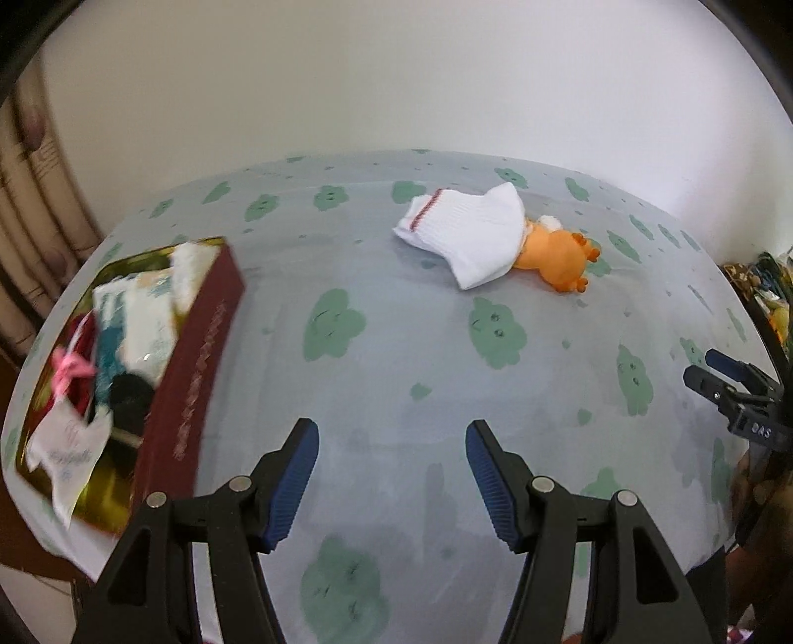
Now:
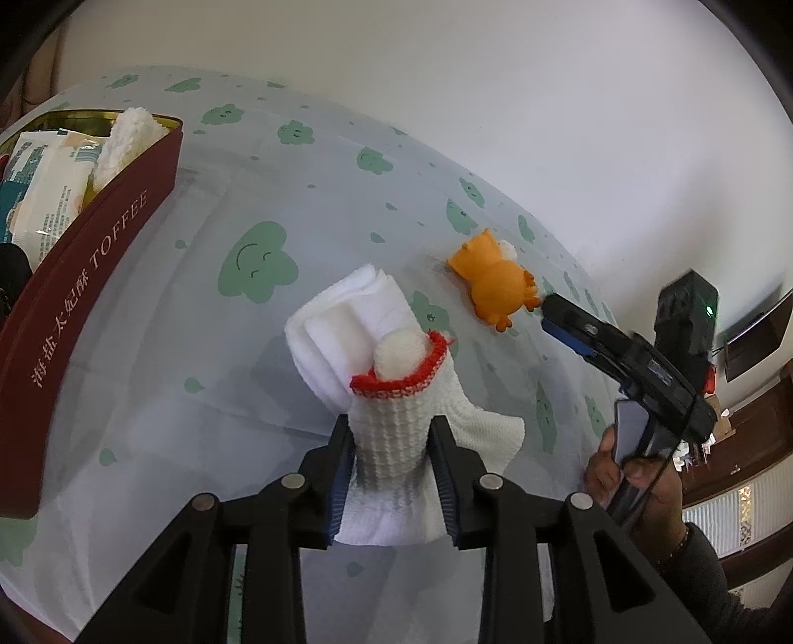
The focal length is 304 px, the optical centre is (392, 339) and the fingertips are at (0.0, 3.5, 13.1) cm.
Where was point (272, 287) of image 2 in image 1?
[347, 340]
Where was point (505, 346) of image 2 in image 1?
[578, 318]
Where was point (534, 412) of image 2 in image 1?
[616, 379]
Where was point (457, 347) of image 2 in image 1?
[525, 337]
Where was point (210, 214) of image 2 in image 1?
[282, 298]
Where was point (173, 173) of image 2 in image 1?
[238, 278]
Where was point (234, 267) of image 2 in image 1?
[313, 335]
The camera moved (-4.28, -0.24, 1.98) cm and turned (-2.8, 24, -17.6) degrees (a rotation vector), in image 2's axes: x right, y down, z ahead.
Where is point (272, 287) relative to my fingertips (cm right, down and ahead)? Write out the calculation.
In image 1: (347, 340)
Lens distortion: too large to triangulate
Depth by eye ≈ 16.1 cm
Right of the camera ≈ -6.8 cm
Down from the camera ≈ -3.0 cm
Offset = (right, down, depth) - fingertips = (-6.8, -3.0, 16.1) - (0.0, 3.5, 13.1) = (-6.8, -6.5, 3.0) cm
Between the fingers? no
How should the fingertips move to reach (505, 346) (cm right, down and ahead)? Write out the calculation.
In image 1: (578, 318)
Lens distortion: too large to triangulate
Depth by eye ≈ 25.0 cm
Right of the camera ≈ 9.8 cm
Down from the camera ≈ 0.5 cm
Offset = (right, down, depth) - fingertips = (9.8, 0.5, 25.0) - (0.0, 3.5, 13.1) = (9.8, -3.0, 11.9) cm
Between the fingers? no
